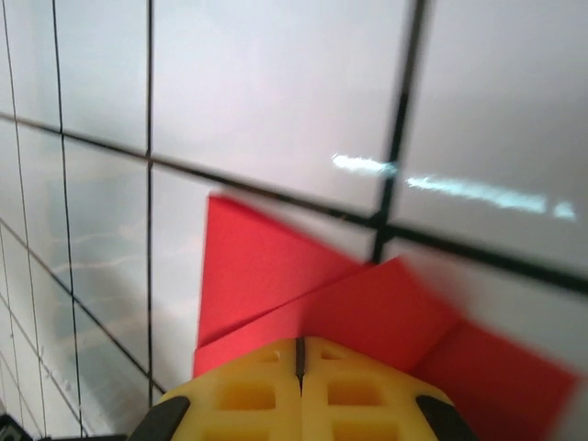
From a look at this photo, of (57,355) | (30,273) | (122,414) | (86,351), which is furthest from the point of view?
(30,273)

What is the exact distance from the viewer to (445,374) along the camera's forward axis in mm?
72

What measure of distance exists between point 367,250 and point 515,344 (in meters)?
0.032

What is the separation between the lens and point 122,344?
0.600ft

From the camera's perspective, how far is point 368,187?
7.8 cm

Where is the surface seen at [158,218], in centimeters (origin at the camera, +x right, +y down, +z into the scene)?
(-5.2, -0.2, 14.0)

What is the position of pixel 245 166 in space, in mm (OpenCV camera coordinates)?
(-14, -16, 103)

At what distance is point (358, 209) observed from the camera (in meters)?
0.080

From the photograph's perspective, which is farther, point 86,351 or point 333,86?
point 86,351

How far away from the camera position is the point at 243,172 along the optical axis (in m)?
0.103

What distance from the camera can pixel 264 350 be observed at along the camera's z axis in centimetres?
8.1

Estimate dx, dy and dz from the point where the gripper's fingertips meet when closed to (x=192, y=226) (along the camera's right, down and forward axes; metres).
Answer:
(-0.037, -0.034, 0.032)

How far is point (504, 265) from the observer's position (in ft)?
0.204

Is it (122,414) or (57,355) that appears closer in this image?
(122,414)

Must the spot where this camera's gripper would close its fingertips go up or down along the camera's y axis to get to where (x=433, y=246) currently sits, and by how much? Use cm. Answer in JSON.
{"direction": "up", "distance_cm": 3.0}

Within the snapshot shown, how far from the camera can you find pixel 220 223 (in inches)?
4.33

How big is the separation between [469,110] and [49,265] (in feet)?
0.932

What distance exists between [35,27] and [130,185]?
0.136 m

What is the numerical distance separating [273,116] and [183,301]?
0.080 metres

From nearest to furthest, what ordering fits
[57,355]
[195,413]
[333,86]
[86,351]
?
[195,413], [333,86], [86,351], [57,355]

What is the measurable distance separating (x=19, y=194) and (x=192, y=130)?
0.820 ft

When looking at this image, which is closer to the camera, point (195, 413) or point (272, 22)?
point (195, 413)

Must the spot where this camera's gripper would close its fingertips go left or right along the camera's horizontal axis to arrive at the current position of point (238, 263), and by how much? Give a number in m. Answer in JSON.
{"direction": "left", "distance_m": 0.018}

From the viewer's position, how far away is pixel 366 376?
7.0cm

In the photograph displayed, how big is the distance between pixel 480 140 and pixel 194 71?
3.45 inches

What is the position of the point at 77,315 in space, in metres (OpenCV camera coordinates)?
(-0.136, 0.057, 0.226)

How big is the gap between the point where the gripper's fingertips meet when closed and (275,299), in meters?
0.016
